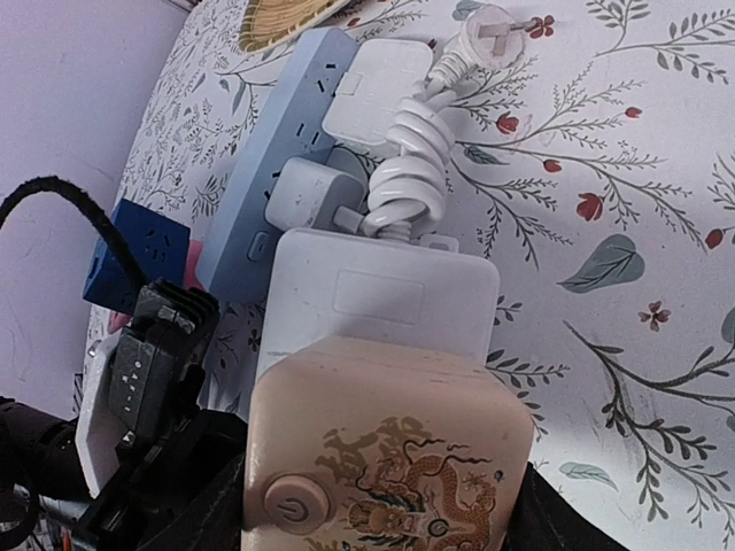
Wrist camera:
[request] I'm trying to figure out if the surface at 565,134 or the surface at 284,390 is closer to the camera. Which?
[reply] the surface at 284,390
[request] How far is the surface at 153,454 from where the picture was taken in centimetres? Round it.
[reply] about 13 cm
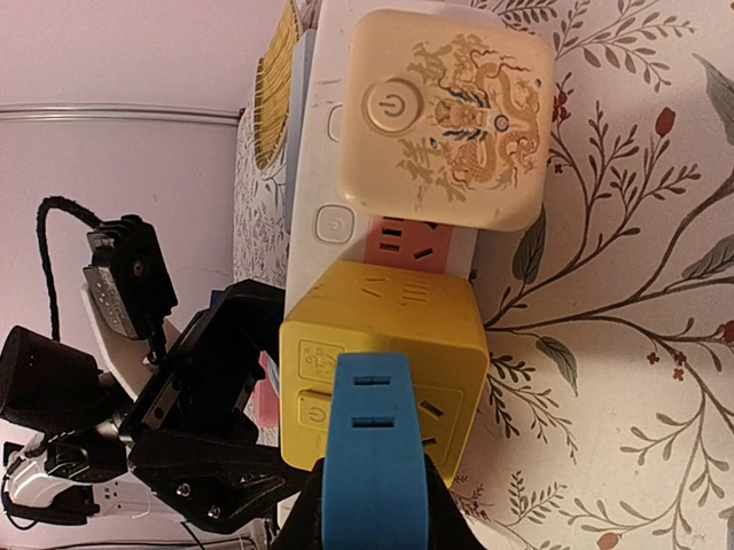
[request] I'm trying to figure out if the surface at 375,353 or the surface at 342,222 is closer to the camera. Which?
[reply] the surface at 375,353
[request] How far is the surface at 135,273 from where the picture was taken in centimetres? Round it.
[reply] about 16 cm
